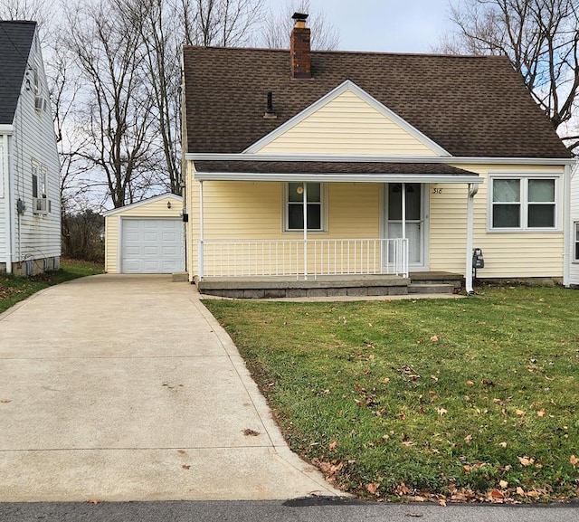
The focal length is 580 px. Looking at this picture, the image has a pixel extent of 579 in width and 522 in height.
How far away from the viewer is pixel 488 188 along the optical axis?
568 inches

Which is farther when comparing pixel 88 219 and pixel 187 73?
pixel 88 219

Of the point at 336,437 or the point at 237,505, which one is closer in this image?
the point at 237,505

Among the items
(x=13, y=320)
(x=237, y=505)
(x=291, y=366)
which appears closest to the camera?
(x=237, y=505)

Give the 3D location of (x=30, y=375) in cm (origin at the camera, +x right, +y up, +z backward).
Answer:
(-251, -111, -566)

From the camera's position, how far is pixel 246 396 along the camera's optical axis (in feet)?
17.0

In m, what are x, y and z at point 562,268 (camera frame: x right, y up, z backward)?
(6.91, -0.18, -14.80)

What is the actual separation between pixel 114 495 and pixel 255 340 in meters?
4.05

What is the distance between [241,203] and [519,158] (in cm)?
689

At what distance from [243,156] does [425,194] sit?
4.45m

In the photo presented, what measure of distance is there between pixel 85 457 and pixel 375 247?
1055 centimetres

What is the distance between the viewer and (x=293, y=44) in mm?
15383

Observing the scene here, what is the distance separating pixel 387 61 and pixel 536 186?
17.7 feet

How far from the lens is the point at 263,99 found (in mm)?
14680

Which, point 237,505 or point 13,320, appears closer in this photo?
point 237,505

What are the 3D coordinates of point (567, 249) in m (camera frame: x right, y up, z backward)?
(7.01, 0.30, -14.73)

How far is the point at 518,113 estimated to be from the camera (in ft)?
50.7

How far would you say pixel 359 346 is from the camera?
23.4 feet

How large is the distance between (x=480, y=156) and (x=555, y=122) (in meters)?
14.3

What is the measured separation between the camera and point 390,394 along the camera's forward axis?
5098mm

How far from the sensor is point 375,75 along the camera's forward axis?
52.2 ft

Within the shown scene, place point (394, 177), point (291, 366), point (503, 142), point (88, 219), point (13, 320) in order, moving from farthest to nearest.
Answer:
point (88, 219)
point (503, 142)
point (394, 177)
point (13, 320)
point (291, 366)

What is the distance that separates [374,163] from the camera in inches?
540
